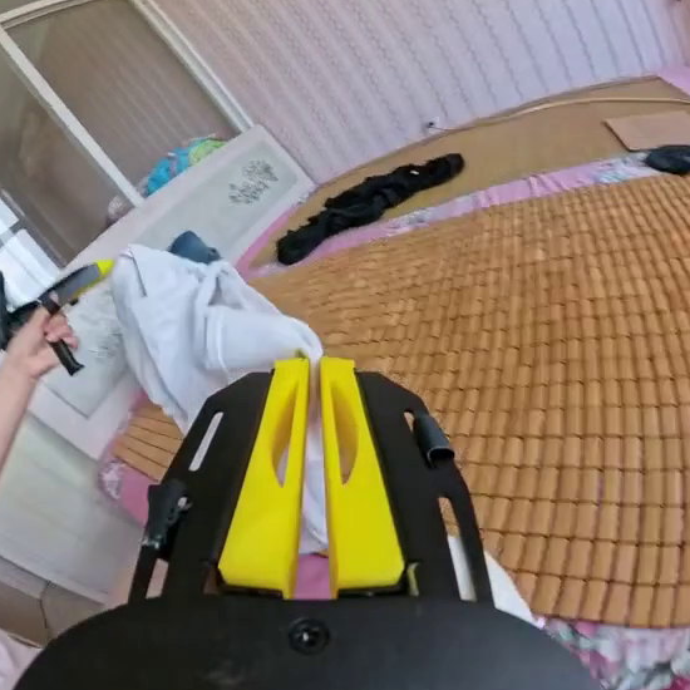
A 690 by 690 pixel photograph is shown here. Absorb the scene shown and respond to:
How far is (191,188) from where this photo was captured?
1.366m

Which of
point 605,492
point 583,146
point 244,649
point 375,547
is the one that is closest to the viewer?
point 244,649

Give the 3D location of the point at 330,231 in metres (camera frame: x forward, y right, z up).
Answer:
(1.166, -0.045, 0.385)

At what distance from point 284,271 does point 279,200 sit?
0.774 meters

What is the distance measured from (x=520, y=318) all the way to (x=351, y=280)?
1.489 ft

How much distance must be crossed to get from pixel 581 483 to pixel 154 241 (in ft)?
4.747

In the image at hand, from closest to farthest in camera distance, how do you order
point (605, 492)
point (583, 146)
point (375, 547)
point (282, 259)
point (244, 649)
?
point (244, 649)
point (375, 547)
point (605, 492)
point (583, 146)
point (282, 259)

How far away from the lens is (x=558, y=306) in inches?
18.72

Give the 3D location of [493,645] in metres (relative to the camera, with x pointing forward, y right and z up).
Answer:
(0.040, 0.025, -0.046)

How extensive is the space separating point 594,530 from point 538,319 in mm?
307

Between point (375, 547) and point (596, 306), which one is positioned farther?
point (596, 306)

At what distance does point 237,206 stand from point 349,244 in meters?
0.793

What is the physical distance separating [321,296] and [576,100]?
1259 millimetres

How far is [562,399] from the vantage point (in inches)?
14.82

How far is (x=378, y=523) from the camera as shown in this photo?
0.066 meters

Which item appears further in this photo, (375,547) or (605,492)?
(605,492)

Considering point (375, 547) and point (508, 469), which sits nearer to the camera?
point (375, 547)

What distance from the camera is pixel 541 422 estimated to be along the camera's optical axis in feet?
1.220

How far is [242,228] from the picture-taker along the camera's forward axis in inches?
61.19

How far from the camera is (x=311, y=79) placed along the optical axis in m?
1.520

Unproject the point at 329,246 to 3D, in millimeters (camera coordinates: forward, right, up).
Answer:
(1119, -48, 318)

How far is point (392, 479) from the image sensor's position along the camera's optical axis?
0.075 meters

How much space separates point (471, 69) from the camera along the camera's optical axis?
1.240 metres
